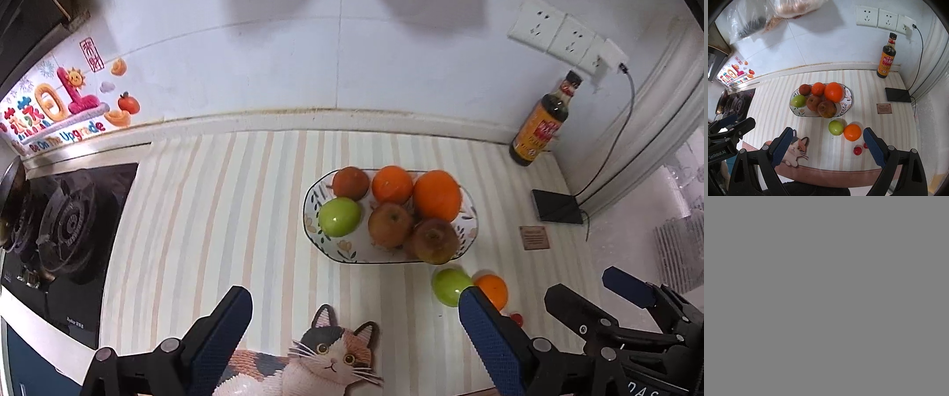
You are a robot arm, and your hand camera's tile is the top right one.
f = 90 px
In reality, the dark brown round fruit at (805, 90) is 5.5 centimeters wide.
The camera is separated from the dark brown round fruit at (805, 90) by 39.0 centimeters.
